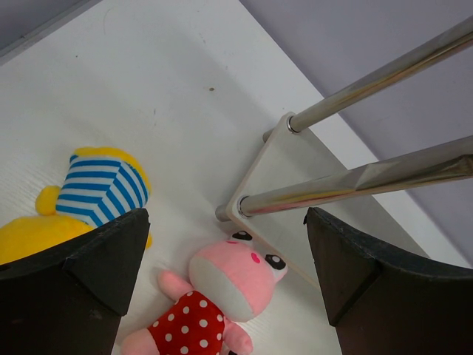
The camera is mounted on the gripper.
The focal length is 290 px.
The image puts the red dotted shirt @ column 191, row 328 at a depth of three hundred three millimetres.
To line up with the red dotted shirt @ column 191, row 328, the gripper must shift left.
